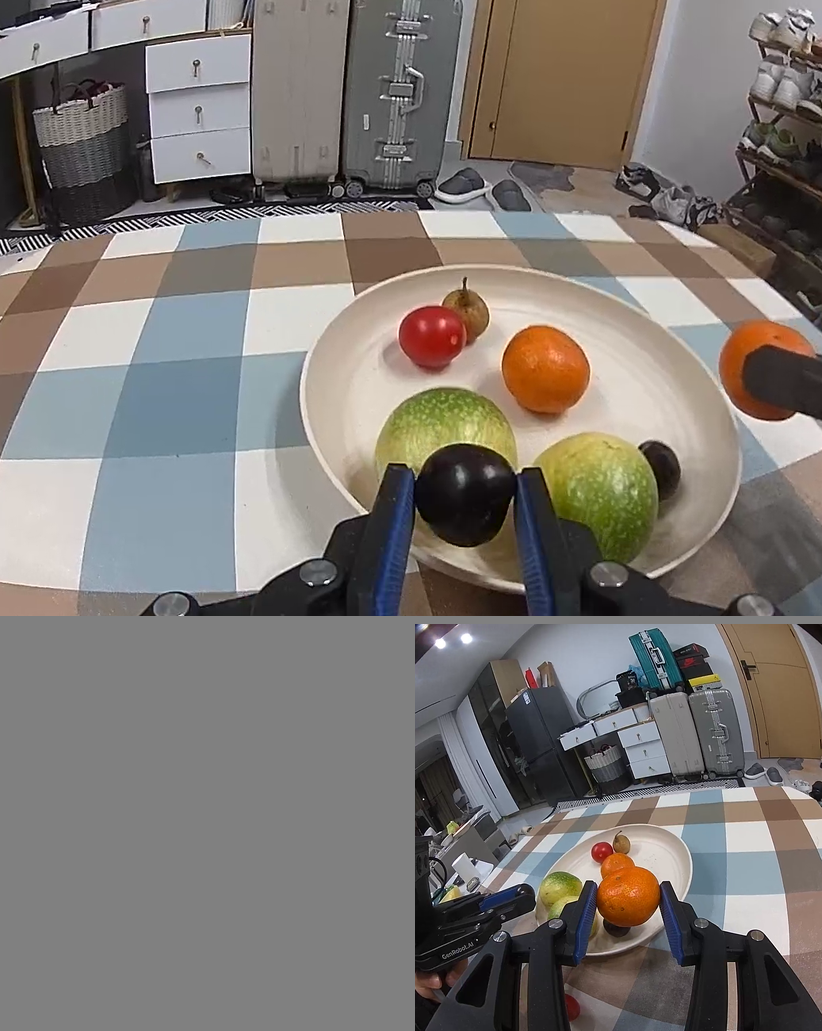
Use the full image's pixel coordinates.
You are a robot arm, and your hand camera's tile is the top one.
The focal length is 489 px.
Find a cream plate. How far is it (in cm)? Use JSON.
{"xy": [351, 350], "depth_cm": 22.8}
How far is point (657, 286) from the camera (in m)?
0.36
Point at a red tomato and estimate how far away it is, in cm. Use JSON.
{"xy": [432, 336], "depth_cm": 22.7}
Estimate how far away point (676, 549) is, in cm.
15.7
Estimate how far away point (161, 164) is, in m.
1.28
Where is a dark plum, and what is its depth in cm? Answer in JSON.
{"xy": [467, 512], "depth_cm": 11.4}
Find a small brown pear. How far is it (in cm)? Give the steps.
Location: (467, 311)
Opposite edges: (456, 289), (482, 332)
Size in the image = sqrt((482 - 456)^2 + (332 - 289)^2) = 50 px
Actual size: about 2.6 cm
Distance = focal length * actual size / size in the image = 489 * 2.6 / 50 = 25.4 cm
